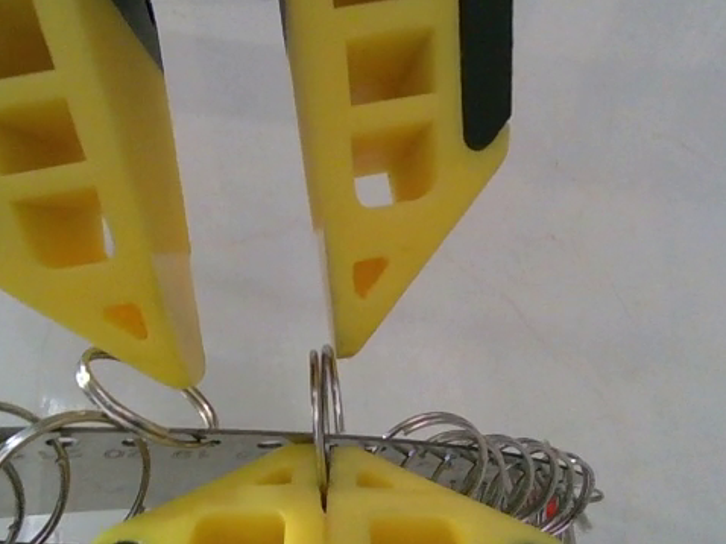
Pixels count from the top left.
Q: Am I right that the spot at (148, 163) is closer to the camera than the spot at (471, 417), or not?
A: yes
Q: Between the spot at (710, 221) and the spot at (132, 72), which is at greater depth?
A: the spot at (710, 221)
Q: From the camera, how far is the spot at (675, 505)?
A: 0.216 m
Q: How much distance separates the camera from the spot at (580, 231)?
A: 0.288 m
Q: In this picture, how far from the camera is the spot at (482, 328)?
A: 0.252 m
Q: Next, the distance between the spot at (132, 72) and the spot at (148, 163).
A: 0.014 m
Q: what is distance between the spot at (710, 221) and the spot at (471, 417)
A: 0.164 m
